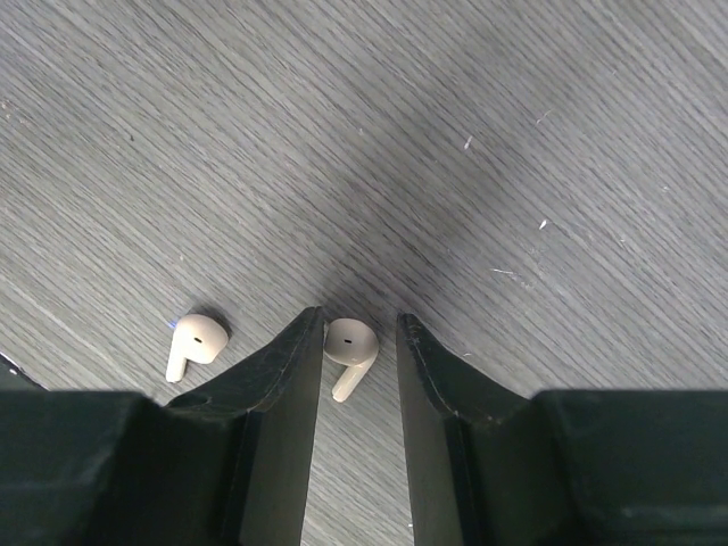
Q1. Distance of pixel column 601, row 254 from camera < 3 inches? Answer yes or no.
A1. No.

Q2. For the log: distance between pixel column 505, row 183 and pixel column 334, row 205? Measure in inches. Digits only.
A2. 2.1

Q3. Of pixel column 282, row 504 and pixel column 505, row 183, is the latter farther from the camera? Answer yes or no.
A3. Yes.

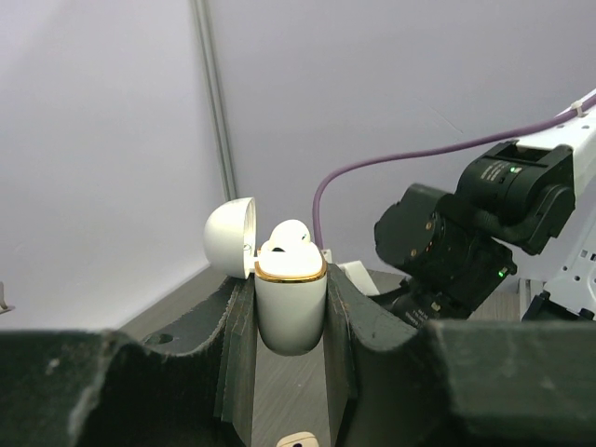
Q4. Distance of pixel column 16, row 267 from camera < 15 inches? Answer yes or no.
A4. No.

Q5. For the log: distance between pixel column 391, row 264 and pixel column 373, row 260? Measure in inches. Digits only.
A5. 24.9

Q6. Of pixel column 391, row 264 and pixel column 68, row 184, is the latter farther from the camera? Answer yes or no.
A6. Yes.

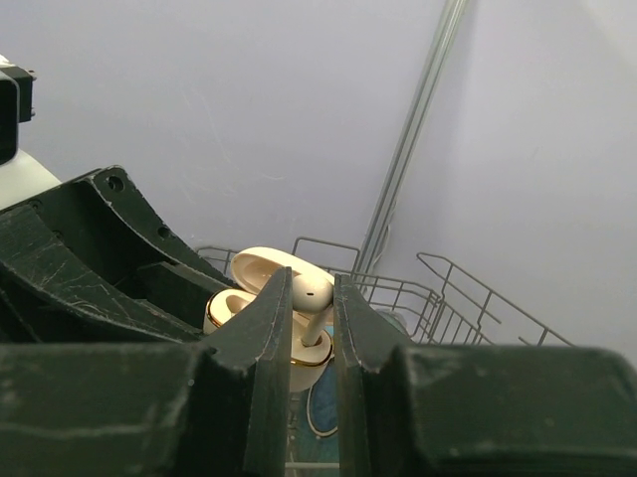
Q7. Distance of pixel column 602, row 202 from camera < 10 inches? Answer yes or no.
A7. No.

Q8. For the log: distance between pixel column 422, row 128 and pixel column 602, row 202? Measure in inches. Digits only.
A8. 15.1

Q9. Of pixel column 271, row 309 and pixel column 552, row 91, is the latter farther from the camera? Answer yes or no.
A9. Yes.

